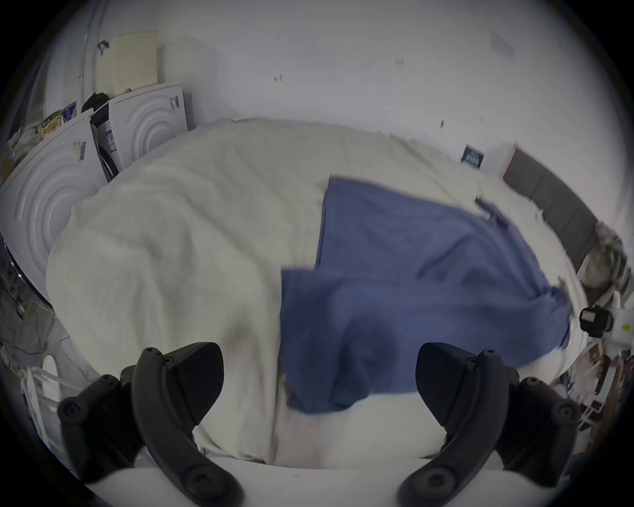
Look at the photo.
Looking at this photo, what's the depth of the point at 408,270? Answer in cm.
23 cm
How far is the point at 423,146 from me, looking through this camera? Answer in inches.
31 in
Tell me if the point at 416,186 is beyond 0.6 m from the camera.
no
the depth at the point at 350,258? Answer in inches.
9 in
